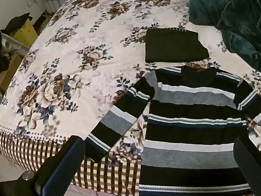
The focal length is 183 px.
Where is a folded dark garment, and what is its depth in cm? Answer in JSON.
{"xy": [175, 45], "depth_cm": 100.7}
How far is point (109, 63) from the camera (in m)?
0.961
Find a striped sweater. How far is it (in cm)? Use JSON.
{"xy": [186, 125], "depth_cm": 79.7}
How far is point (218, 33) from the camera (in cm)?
107.8
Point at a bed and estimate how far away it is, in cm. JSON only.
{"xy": [74, 36], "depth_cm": 110.1}
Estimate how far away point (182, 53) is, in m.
0.978
